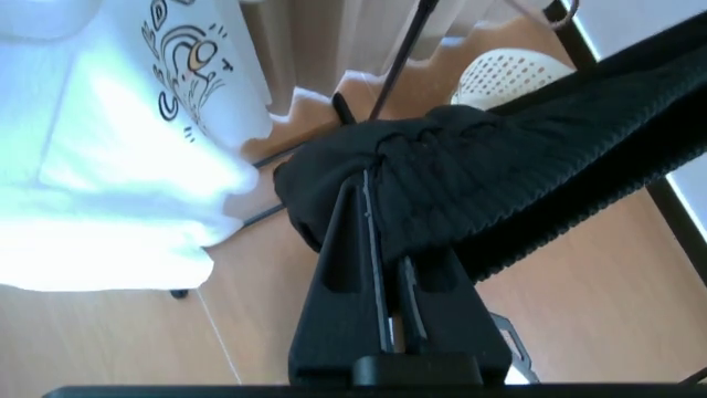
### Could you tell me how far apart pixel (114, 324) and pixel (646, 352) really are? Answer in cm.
About 181.8cm

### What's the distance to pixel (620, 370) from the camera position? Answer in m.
About 1.272m

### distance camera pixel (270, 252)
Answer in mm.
About 1189mm

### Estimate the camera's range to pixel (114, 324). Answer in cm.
About 110.5cm

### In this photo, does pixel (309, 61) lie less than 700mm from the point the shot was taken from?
No

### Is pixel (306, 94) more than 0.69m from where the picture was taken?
Yes

